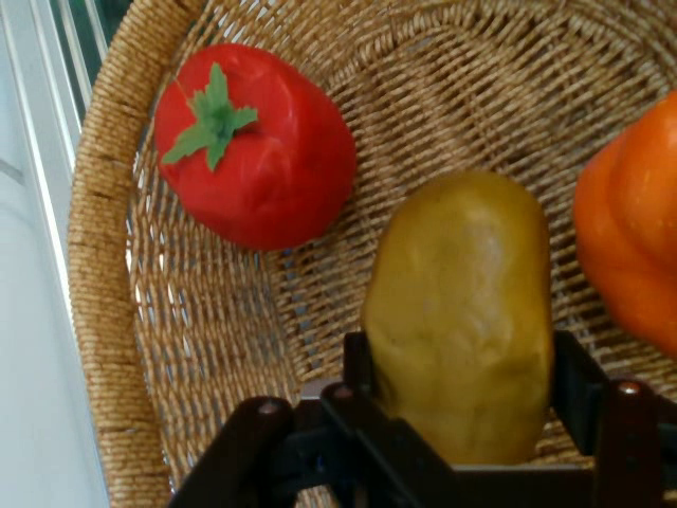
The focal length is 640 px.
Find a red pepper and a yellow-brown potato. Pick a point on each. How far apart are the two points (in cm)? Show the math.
Red pepper: at (254, 148), depth ≈ 21.3 cm
Yellow-brown potato: at (462, 311), depth ≈ 16.1 cm
Difference across the image ≈ 7.7 cm
Depth difference = 21.3 − 16.1 = 5.2 cm
Straight-line distance = √(difference across the image² + depth difference²) = √(7.7² + 5.2²) = 9.3 cm
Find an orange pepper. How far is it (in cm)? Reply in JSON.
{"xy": [635, 243], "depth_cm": 16.0}
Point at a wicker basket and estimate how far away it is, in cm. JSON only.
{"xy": [102, 319], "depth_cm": 24.1}
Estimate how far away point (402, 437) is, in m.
0.11
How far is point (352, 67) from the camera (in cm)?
27.0
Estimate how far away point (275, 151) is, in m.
0.21
